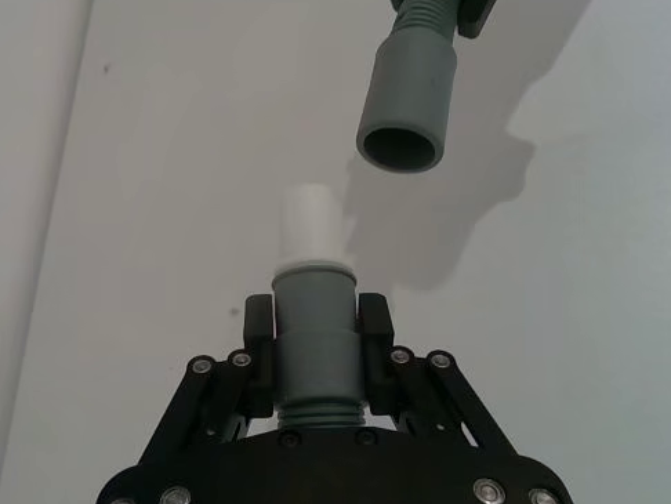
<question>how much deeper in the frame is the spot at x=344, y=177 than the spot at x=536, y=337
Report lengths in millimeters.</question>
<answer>Something like 68mm.</answer>
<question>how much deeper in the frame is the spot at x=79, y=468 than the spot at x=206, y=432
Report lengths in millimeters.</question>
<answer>Something like 131mm.</answer>
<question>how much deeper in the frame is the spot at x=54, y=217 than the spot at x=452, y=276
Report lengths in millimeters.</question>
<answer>Something like 81mm.</answer>
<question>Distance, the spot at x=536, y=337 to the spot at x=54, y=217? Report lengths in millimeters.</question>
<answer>Somewhere around 292mm.</answer>
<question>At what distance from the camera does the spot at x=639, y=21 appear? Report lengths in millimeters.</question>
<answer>Around 313mm.</answer>
